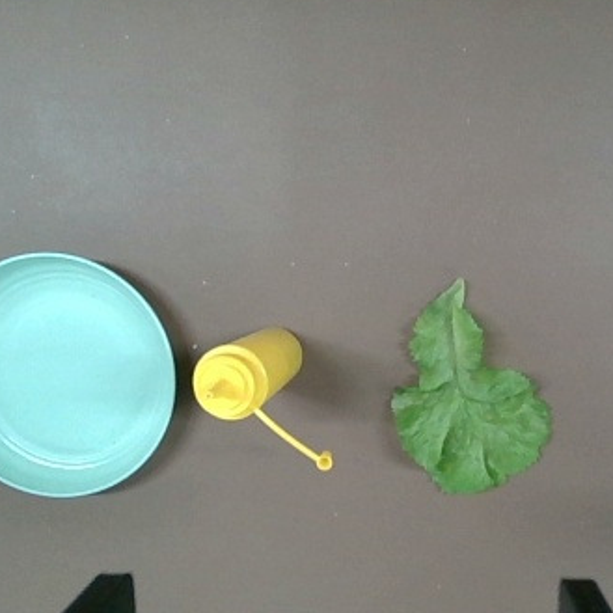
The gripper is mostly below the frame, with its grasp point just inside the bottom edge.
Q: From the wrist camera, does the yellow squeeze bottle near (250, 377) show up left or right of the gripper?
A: Should be left.
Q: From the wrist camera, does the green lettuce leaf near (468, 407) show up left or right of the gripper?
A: Should be right.
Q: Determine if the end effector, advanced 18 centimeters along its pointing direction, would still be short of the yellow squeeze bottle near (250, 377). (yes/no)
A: Yes
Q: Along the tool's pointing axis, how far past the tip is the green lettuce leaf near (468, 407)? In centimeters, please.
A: 41.0 centimeters along the approach axis.
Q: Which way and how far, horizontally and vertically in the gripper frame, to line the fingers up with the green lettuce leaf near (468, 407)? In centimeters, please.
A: Move the gripper 6.8 centimeters right and 4.7 centimeters down.
